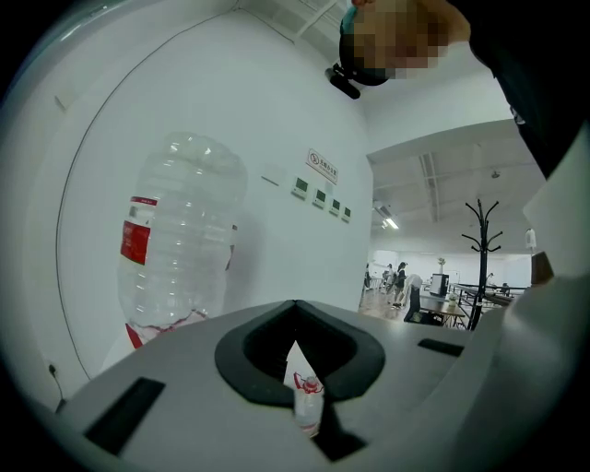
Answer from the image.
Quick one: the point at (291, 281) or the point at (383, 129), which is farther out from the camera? the point at (383, 129)
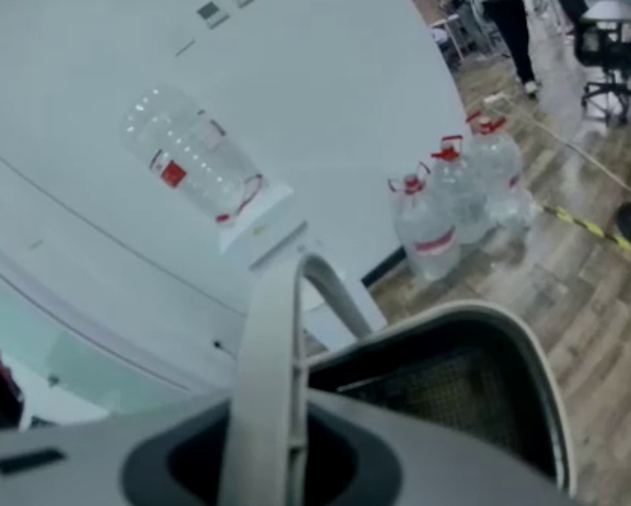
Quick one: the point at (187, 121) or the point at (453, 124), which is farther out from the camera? the point at (453, 124)
